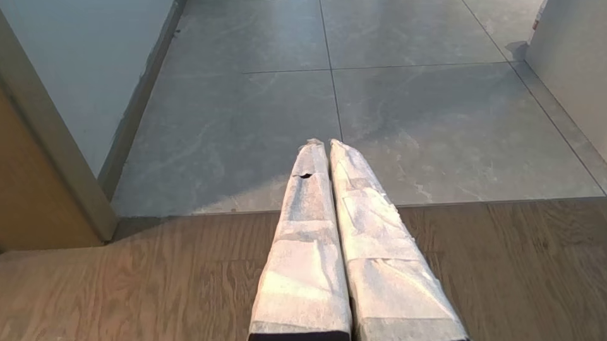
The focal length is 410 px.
The camera sees the spot at pixel <391, 12> at a depth of 1.67 metres.
The z-distance from the camera to the spot at pixel <268, 38> is 1.54 metres.
From where the picture was taken, the spot at pixel <460, 295> is about 0.80 metres away.
Along the camera's viewing axis, the spot at pixel <376, 153> is 1.08 metres out.
